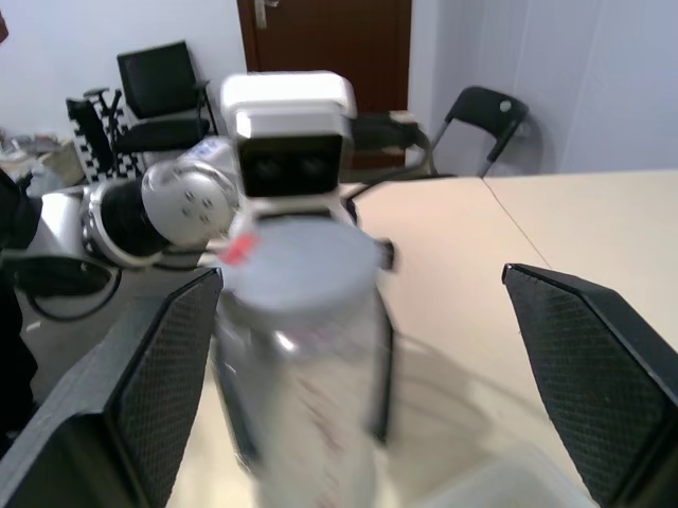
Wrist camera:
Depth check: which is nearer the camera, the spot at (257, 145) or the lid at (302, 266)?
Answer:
lid at (302, 266)
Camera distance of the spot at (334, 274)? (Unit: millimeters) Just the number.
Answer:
112
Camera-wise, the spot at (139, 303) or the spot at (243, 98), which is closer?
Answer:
spot at (139, 303)
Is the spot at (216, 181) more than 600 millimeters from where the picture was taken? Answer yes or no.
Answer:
no
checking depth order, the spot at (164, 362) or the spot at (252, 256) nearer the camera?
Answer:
spot at (164, 362)
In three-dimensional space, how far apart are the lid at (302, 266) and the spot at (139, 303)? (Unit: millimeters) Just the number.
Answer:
48
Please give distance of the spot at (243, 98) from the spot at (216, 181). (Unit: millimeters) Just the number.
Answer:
126
